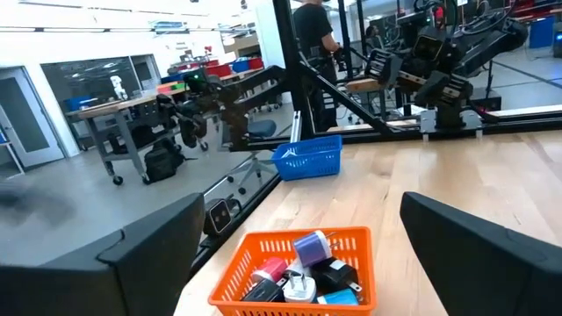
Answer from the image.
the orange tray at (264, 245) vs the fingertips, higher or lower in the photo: lower
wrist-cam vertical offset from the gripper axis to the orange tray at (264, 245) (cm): 16.7 down
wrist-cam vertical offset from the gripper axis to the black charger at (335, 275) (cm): 15.7 down
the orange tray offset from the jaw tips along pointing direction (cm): 19.0
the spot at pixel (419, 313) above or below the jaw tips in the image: below
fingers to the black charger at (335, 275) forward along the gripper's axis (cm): 13.1
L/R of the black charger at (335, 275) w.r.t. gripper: right
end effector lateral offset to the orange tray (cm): 3.0 to the left
